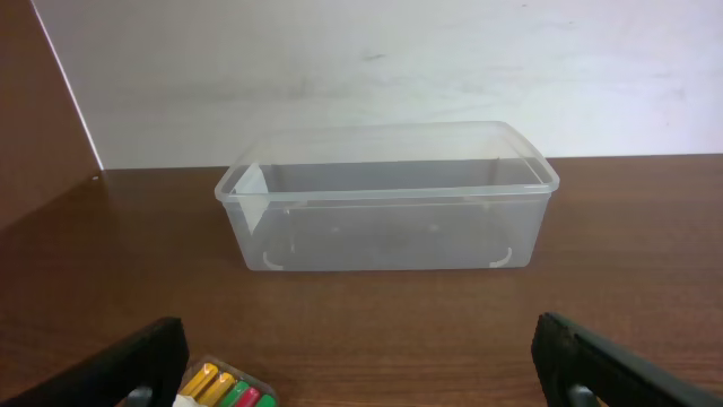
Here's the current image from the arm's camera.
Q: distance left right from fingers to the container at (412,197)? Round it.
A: right by 4 cm
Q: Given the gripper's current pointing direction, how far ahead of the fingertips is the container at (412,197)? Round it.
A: 22 cm
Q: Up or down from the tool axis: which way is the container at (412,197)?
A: down
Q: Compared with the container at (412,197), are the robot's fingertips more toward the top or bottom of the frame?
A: bottom
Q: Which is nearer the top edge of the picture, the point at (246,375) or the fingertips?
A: the fingertips
